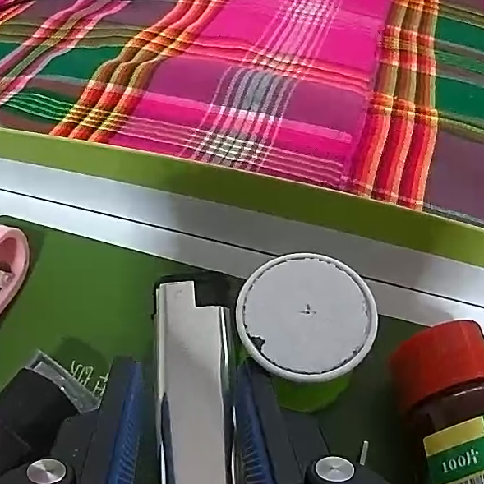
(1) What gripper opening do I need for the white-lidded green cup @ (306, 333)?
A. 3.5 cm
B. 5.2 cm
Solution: A
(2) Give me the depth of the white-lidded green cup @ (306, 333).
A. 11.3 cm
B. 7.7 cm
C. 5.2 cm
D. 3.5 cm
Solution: A
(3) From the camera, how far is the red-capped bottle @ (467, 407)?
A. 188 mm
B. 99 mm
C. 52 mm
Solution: B
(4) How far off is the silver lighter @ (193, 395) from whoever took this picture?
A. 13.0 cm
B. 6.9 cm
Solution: A
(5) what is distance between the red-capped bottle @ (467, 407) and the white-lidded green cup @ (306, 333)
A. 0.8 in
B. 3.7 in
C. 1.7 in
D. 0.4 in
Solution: C
